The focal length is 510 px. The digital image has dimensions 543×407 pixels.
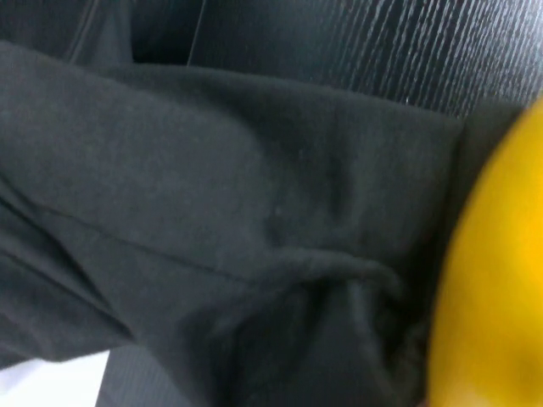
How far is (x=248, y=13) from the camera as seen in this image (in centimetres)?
32.9

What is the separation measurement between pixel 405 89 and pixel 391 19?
0.041 metres

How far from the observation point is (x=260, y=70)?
1.072 ft

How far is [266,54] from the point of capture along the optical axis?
32.5 cm

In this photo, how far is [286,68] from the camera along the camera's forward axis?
12.59 inches

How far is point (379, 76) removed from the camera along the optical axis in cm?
30.4

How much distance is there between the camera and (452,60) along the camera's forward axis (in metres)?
0.292

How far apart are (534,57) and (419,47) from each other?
0.061m

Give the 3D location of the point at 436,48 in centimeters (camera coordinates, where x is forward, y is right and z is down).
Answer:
(29.5, 9.5, -9.5)

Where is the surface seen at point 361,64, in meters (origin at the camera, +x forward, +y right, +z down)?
(0.307, 0.055, -0.089)

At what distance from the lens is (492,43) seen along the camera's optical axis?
0.286 m

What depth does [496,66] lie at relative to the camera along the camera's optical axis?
0.286 metres

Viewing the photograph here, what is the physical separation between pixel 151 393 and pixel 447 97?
29.2 cm

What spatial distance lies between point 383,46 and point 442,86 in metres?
0.041
